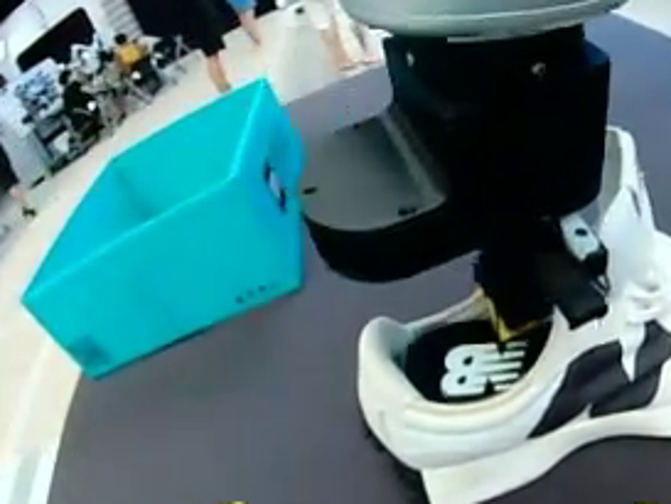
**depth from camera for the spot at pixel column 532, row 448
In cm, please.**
26.4

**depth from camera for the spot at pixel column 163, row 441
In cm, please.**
44.6

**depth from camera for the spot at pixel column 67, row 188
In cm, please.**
530.4

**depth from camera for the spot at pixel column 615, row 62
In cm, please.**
67.3

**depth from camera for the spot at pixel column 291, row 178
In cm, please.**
67.2

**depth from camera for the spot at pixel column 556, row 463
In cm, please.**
27.6

